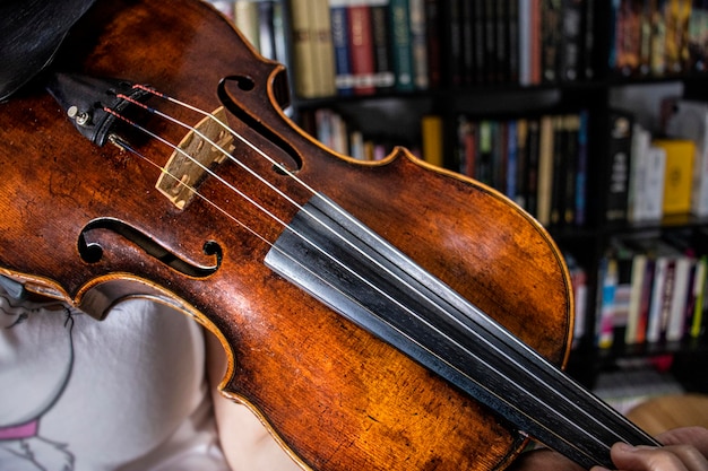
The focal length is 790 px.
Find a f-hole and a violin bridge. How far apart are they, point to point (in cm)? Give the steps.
F-hole: at (148, 247), depth ~ 33.2 cm
Violin bridge: at (195, 158), depth ~ 33.5 cm
Gap across the image ~ 4.2 cm
Depth gap = 33.5 - 33.2 = 0.3 cm
Straight-line distance = sqrt(gap across the image**2 + depth gap**2) = sqrt(4.2**2 + 0.3**2) = 4.2 cm
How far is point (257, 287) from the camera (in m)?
0.321
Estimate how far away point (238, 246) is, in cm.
32.8
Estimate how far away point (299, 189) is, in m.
0.340
